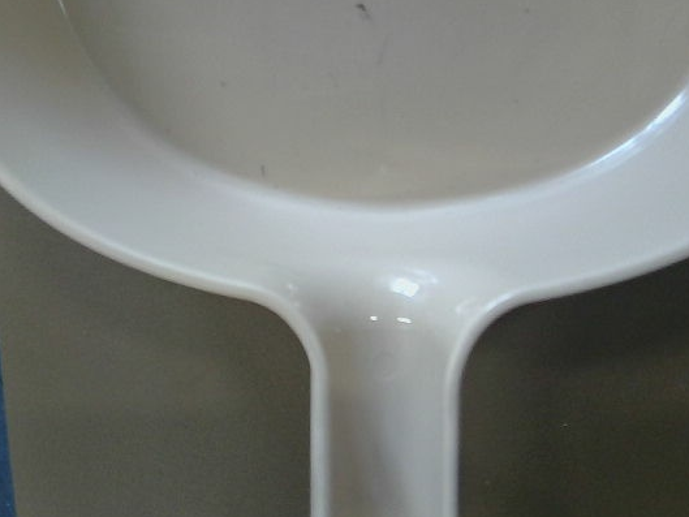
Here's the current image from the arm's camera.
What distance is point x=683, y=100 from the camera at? 16.3cm.
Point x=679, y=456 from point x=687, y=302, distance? 4.9cm.
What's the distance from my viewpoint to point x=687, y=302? 18.1cm.
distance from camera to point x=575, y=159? 16.9cm.
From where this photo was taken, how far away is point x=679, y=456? 18.9cm.
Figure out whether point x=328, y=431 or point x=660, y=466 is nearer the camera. Point x=328, y=431.
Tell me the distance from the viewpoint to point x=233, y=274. 13.9cm.
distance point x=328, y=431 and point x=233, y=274 4.1cm.
